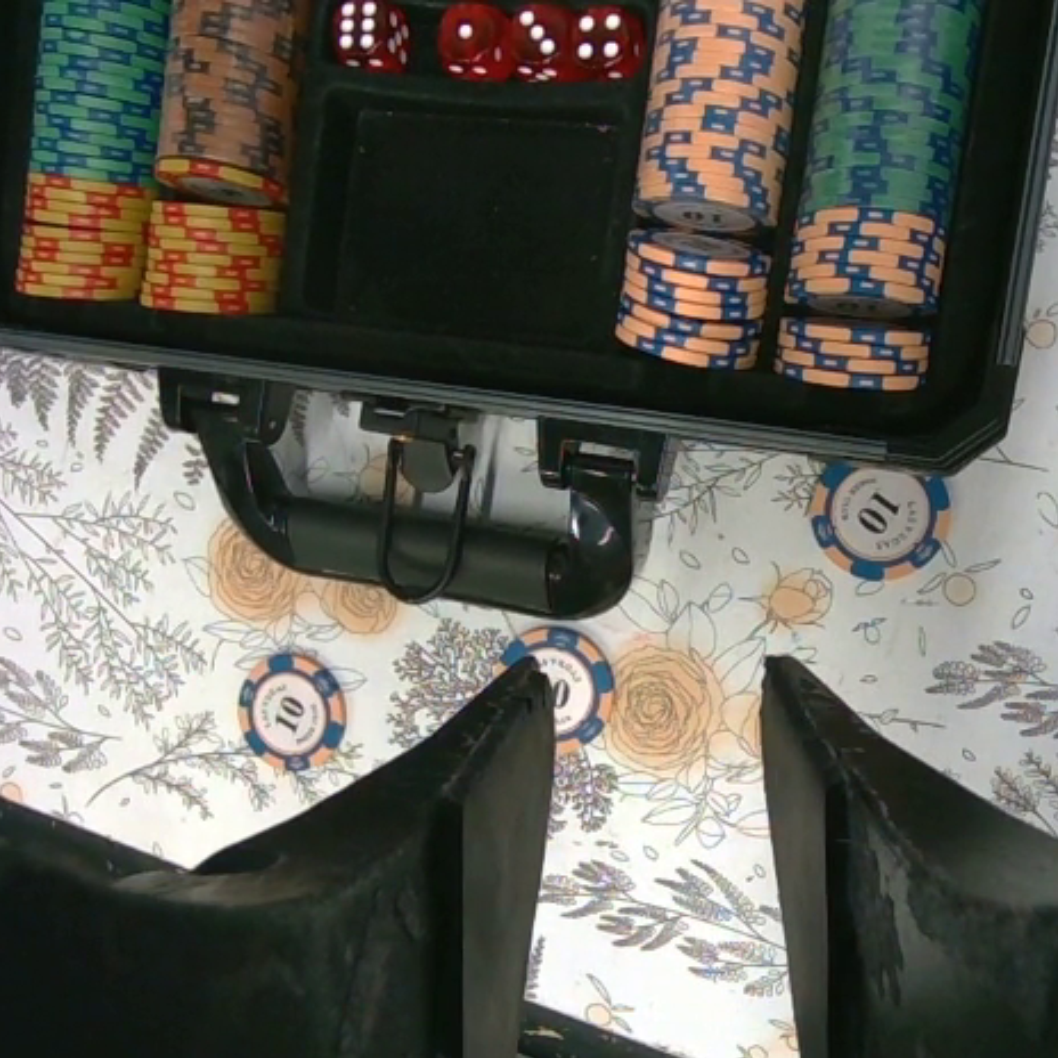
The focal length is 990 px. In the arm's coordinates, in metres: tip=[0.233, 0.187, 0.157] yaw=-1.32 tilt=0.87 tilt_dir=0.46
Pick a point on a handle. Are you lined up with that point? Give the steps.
Handle: at (411, 548)
Spot straight below the gripper: (780, 601)
Offset right in the image ≈ -0.109 m
Offset up in the image ≈ 0.017 m
Image right, in the arm's axes = (cos(yaw), sin(yaw)) = (cos(-1.32), sin(-1.32)) = (0.248, -0.969)
Image up, in the arm's axes = (-sin(yaw), cos(yaw)) = (0.969, 0.248)
Move = offset right · image right + offset up · image up = -0.109 · (0.248, -0.969) + 0.017 · (0.969, 0.248) = (-0.011, 0.110) m
Goal = tip + move = (0.233, 0.187) + (-0.011, 0.110) = (0.222, 0.297) m
Length of the move = √((-0.011)² + 0.110²) = 0.111 m
Lined up (within 0.02 m)? 0.111 ≥ 0.02, so no
